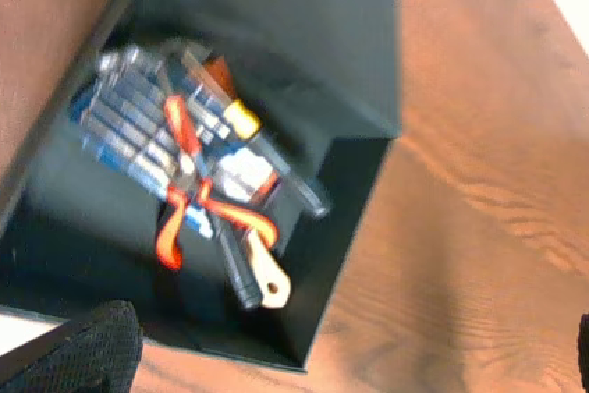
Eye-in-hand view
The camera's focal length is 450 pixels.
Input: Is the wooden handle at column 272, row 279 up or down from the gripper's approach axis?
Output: down
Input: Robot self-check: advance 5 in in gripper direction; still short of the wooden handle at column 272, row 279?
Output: yep
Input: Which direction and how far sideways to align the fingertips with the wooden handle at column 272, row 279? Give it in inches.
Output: left by 2.6
